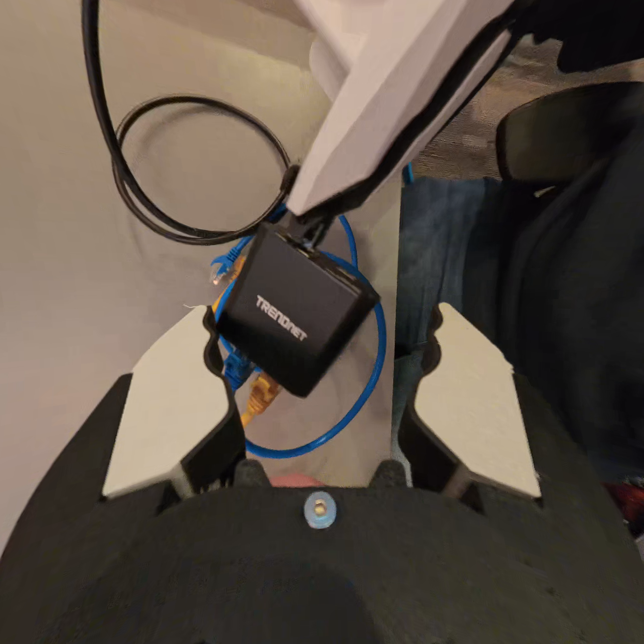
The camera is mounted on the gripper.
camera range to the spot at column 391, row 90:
2.8 inches
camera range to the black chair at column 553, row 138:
10.4 inches
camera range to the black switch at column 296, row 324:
4.1 inches
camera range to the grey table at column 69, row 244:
9.1 inches
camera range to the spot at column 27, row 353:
9.1 inches
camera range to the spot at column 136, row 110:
9.0 inches
